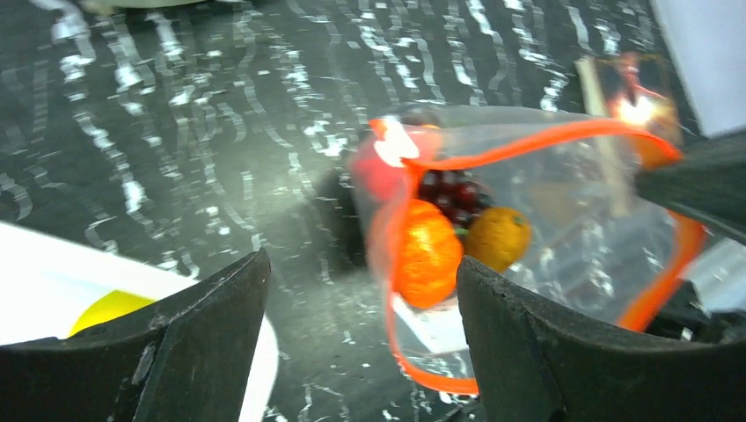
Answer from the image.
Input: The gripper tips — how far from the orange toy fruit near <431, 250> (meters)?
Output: Approx. 0.116 m.
